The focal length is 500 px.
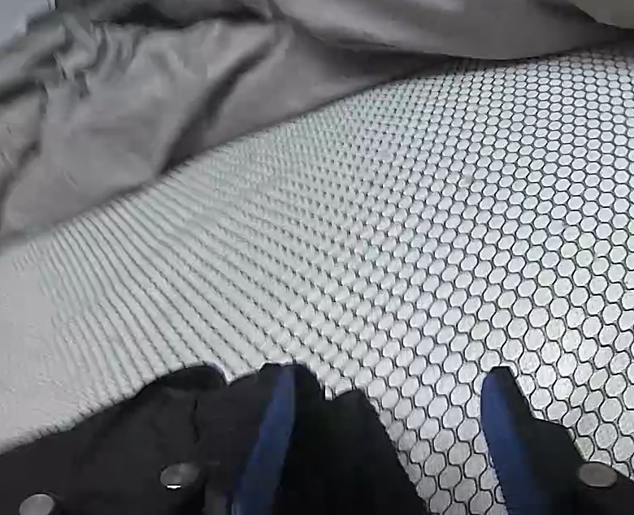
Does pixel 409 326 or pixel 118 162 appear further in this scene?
pixel 118 162

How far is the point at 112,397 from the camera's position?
10.88 inches

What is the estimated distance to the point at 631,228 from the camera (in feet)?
0.608

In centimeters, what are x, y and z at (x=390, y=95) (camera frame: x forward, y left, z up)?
(34.7, -5.2, 11.8)

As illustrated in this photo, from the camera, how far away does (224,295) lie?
0.944ft

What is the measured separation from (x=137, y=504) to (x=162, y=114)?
0.391m

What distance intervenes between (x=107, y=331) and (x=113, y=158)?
191 millimetres

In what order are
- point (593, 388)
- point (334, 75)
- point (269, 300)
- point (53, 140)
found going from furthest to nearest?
point (53, 140) > point (334, 75) > point (269, 300) > point (593, 388)

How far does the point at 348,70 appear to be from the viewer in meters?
0.360

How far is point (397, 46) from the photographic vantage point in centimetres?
31.5

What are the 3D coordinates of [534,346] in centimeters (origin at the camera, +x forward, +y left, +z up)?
(17.8, -8.3, -3.5)

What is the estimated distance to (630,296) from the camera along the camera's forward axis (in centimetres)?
16.7

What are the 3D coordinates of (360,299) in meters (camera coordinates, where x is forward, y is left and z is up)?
(0.241, -0.021, -0.020)

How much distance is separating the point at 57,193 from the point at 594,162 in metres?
0.478

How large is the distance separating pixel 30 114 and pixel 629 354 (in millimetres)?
611

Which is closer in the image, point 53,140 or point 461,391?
point 461,391

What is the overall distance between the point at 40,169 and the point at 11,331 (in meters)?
0.181

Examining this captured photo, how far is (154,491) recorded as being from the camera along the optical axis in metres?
0.076

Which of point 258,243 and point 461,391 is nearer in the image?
point 461,391

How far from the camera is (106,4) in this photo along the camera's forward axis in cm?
47.1

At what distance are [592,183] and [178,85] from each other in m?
0.334

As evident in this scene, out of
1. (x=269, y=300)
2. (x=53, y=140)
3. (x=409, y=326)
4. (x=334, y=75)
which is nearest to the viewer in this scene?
(x=409, y=326)

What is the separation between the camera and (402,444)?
0.181 m
